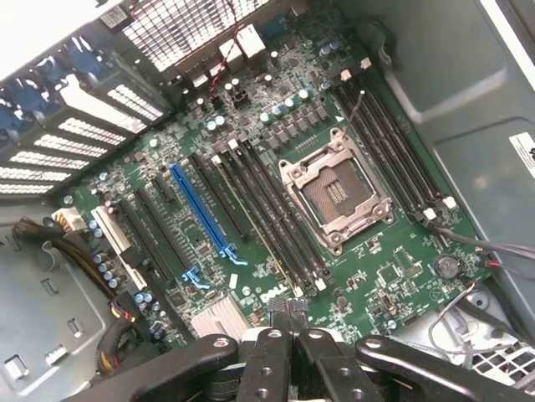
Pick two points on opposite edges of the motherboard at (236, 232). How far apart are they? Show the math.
True size ≈ 31.2 cm
Endpoints: (131, 295), (412, 128)
Size in the image = √((412 - 131)² + (295 - 128)²) = 327 px
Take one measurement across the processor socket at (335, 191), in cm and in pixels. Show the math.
True size ≈ 8.5 cm
Endpoints: (312, 152), (360, 231)
Size in the image = √((360 - 312)² + (231 - 152)²) = 92 px
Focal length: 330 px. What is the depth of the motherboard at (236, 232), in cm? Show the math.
Distance = focal length · true size / size in the image = 330 · 31.2 / 327 = 31.5 cm
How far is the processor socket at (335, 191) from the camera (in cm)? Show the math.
Distance = focal length · true size / size in the image = 330 · 8.5 / 92 = 30.5 cm
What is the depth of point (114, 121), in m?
0.261
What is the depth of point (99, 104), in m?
0.227
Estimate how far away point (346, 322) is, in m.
0.314
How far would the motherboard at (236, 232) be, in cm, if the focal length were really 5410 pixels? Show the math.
Distance = focal length · true size / size in the image = 5410 · 31.2 / 327 = 516.2 cm
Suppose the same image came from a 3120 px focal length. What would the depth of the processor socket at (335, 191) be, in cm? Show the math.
Distance = focal length · true size / size in the image = 3120 · 8.5 / 92 = 288.3 cm
